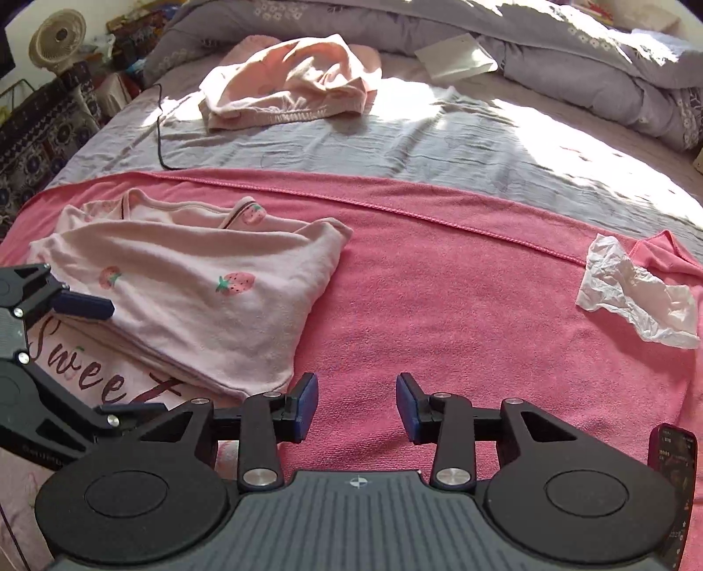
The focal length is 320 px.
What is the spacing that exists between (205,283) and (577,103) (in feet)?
2.60

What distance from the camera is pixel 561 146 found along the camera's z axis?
413 mm

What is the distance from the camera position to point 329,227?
0.26 metres

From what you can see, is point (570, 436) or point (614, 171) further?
point (614, 171)

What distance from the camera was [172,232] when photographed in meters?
0.26

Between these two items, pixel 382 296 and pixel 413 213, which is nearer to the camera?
pixel 382 296

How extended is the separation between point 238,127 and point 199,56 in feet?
1.82

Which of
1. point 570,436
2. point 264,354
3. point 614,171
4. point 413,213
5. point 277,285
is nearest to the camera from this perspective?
point 570,436

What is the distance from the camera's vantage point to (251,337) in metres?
0.21

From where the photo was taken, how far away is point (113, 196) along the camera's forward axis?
0.34m

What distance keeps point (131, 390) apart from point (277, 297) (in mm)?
135

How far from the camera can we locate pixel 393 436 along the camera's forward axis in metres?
0.20

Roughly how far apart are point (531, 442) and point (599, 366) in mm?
229

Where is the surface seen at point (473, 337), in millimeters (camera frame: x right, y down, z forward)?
(87, 26, 238)

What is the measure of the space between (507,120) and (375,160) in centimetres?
26.6

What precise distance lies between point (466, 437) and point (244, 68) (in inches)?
24.12

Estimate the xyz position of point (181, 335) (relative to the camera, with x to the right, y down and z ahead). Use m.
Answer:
(-0.129, 0.024, 0.216)

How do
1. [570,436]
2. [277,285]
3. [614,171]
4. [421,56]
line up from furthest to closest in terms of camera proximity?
[421,56] > [614,171] > [277,285] > [570,436]

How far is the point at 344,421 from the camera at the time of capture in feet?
0.66

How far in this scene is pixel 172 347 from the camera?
212 millimetres

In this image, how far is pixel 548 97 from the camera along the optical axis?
1.734 ft

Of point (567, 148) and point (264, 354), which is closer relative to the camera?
point (264, 354)

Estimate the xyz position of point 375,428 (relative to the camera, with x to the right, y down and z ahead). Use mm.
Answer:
(11, 80, 199)
